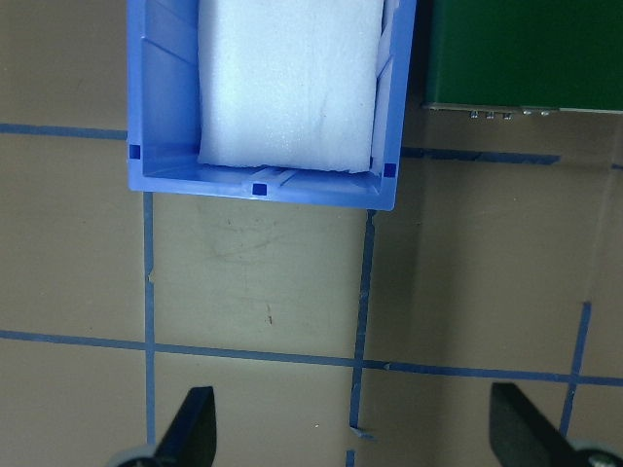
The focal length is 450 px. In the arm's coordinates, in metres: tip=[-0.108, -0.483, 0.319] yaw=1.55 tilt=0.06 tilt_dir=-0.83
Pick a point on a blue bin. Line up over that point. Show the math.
Blue bin: at (163, 73)
Going straight down, the gripper lands at: (341, 240)
Error right in the picture ≈ -0.139 m
Error up in the picture ≈ 0.156 m
Picture right, in the arm's axes = (cos(yaw), sin(yaw)) = (cos(1.55), sin(1.55)) = (0.021, 1.000)
Picture up, in the arm's axes = (-sin(yaw), cos(yaw)) = (-1.000, 0.021)
Move = error right × picture right + error up × picture up = -0.139 × (0.021, 1.000) + 0.156 × (-1.000, 0.021) = (-0.159, -0.136) m
New position = tip + move = (-0.108, -0.483) + (-0.159, -0.136) = (-0.267, -0.619) m
Distance to move = √((-0.159)² + (-0.136)²) = 0.209 m
Lined up to begin with (within 0.02 m)? 0.209 ≥ 0.02, so no
